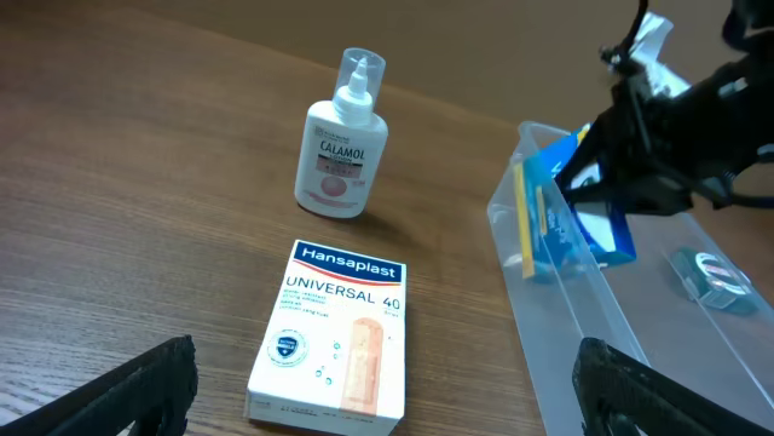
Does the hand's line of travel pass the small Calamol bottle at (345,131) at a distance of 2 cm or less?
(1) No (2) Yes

(1)

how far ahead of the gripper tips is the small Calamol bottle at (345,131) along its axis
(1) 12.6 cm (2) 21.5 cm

(2)

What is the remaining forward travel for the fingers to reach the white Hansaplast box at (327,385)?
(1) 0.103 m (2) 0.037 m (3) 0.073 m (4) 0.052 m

(3)

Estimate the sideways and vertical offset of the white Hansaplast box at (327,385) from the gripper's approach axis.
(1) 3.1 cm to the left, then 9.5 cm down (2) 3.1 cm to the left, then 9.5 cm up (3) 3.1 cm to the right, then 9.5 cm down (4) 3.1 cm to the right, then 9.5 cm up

(1)

